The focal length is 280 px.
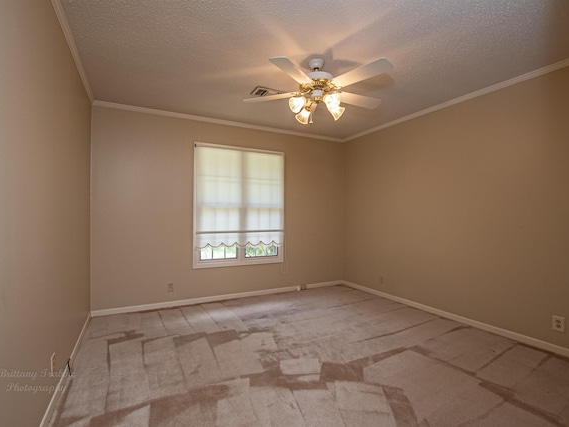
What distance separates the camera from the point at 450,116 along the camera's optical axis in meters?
3.60

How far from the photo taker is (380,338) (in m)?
2.99

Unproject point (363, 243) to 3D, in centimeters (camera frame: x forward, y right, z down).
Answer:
(494, 136, 52)

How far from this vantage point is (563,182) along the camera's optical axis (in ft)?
8.84

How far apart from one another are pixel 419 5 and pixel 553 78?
1.81 meters

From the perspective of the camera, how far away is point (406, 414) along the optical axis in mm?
1856

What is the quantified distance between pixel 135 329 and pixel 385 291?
352cm

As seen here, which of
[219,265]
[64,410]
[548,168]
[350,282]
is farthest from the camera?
[350,282]

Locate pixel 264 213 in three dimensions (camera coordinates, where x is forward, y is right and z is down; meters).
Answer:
(4.57, -0.33, 0.00)

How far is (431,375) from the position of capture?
7.59 ft

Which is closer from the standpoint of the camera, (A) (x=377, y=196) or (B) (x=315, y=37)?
(B) (x=315, y=37)

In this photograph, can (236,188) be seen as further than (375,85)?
Yes

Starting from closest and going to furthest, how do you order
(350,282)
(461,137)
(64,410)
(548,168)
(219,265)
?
(64,410) → (548,168) → (461,137) → (219,265) → (350,282)

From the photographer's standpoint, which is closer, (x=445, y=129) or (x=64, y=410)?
(x=64, y=410)

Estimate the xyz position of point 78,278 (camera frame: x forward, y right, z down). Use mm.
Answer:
(2721, -2019, 636)

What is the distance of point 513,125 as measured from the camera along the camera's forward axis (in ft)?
9.93

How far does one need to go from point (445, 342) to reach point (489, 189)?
5.68ft

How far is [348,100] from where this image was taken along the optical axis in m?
2.71

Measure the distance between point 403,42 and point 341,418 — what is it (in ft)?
9.31

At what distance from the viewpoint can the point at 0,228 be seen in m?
1.15

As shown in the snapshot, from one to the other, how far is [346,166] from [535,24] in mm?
3288

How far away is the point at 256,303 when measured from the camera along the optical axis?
410cm

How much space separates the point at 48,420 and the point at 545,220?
4.28 m
